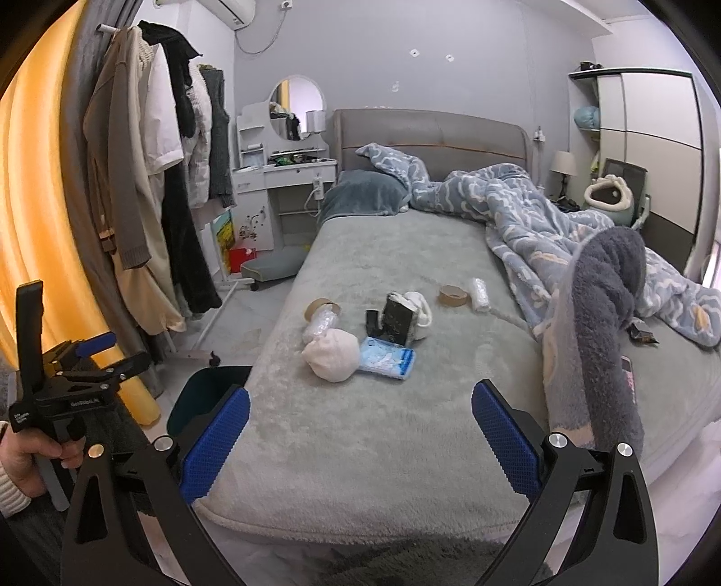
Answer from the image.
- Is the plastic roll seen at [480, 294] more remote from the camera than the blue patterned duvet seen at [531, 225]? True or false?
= false
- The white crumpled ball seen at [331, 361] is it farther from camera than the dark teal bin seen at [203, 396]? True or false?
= false
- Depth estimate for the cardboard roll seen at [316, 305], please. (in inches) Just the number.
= 17.0
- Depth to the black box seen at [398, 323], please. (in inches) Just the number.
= 14.9
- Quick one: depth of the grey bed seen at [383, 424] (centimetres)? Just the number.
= 27.7
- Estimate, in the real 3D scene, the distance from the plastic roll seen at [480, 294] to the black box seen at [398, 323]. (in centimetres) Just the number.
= 19.1
